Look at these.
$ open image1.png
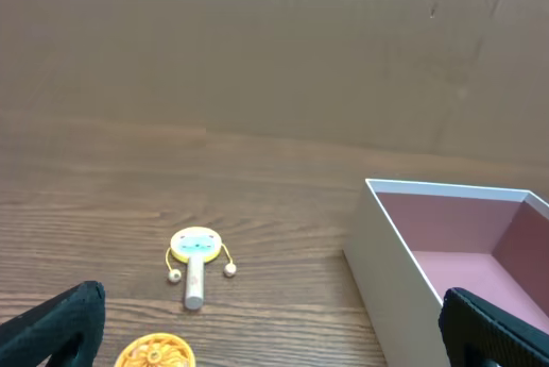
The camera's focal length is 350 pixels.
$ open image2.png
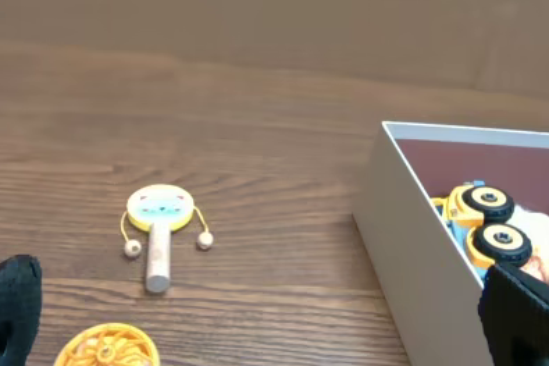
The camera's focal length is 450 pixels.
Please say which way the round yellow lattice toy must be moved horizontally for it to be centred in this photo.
right
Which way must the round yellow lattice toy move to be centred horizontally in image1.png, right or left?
right
